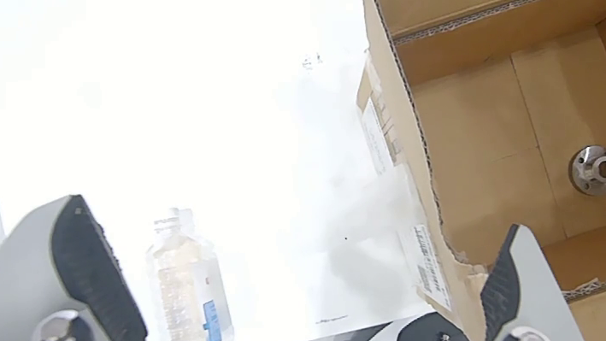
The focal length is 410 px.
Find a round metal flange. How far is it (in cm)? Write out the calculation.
Location: (594, 168)
Edge pixels: (595, 145), (595, 195)
Size in pixels = 195 - 145 = 50 px
Physical size ≈ 5.6 cm
Distance from the camera = focal length × physical size / size in pixels = 410 × 5.6 / 50 = 45.9 cm
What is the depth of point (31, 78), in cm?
48.6
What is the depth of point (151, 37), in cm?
48.2
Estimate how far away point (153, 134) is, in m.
0.48
